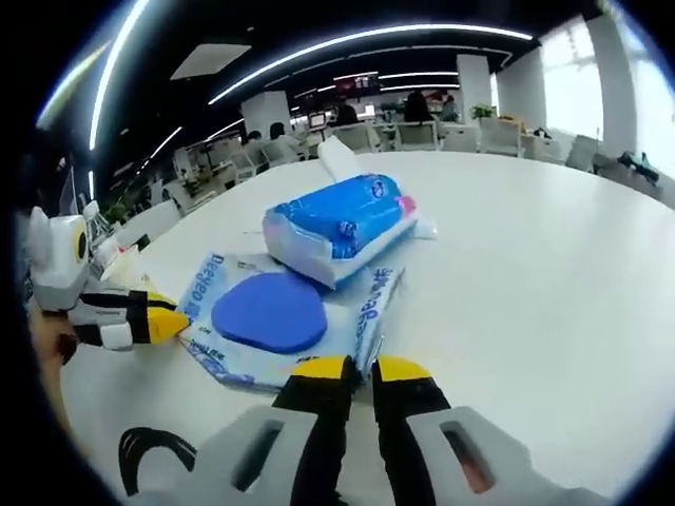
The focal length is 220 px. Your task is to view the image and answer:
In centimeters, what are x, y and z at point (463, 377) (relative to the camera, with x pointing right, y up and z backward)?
(6.4, -7.1, -10.9)

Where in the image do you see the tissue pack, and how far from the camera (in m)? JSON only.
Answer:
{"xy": [338, 227], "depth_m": 0.170}

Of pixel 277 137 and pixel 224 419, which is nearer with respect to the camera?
pixel 224 419

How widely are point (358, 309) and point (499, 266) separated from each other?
0.455ft

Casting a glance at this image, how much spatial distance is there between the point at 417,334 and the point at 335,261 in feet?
0.257

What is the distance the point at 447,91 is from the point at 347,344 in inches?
229.38

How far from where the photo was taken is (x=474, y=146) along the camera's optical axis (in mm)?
2430

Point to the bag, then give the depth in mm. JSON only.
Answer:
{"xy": [208, 287], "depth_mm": 202}

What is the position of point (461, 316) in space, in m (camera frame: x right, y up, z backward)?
(0.076, -0.042, -0.146)

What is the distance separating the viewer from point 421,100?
6.625 feet

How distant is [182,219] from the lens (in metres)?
0.567

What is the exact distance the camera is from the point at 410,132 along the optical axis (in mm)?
2289

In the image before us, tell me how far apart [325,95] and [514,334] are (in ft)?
13.354

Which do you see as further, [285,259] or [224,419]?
[285,259]

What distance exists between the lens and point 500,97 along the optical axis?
3.440 metres

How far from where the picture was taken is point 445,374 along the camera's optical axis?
4.48 inches

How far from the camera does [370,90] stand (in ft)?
9.265

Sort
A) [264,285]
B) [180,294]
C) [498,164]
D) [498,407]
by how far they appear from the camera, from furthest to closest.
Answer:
[498,164] > [180,294] > [264,285] > [498,407]

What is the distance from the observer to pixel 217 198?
2.229 ft
